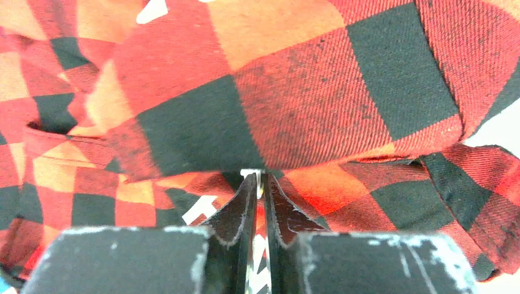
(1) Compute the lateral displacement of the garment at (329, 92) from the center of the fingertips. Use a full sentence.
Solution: Measured sideways from the fingers, the position of the garment is 2.0 centimeters right.
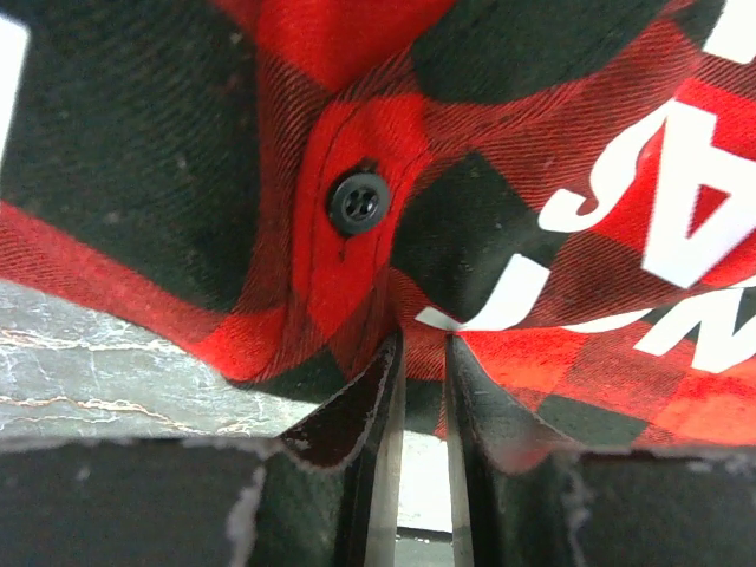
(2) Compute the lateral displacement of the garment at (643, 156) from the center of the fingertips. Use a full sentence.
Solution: Measured sideways from the fingers, the position of the garment is 4.8 centimeters right.
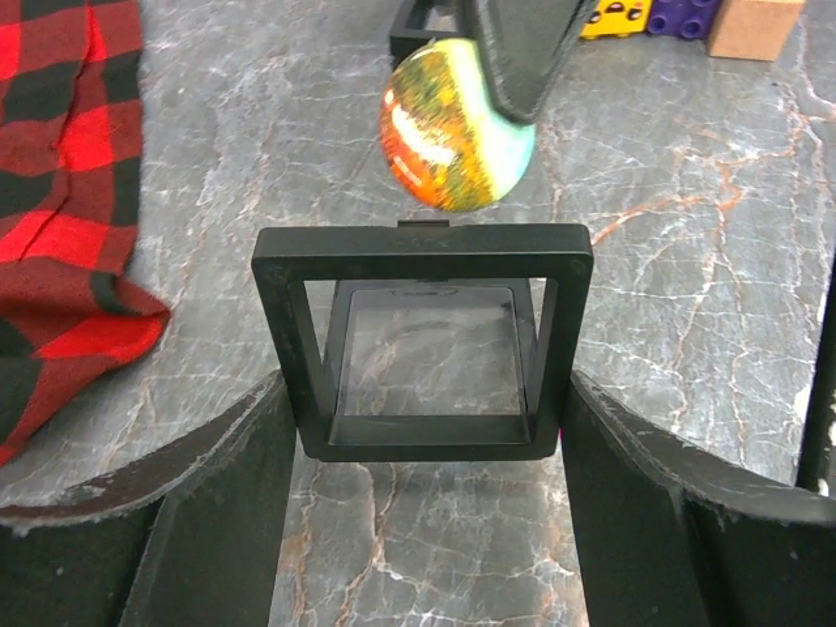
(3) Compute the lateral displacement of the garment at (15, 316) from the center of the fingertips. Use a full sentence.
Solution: Measured sideways from the fingers, the position of the garment at (15, 316) is 14.7 centimeters left.
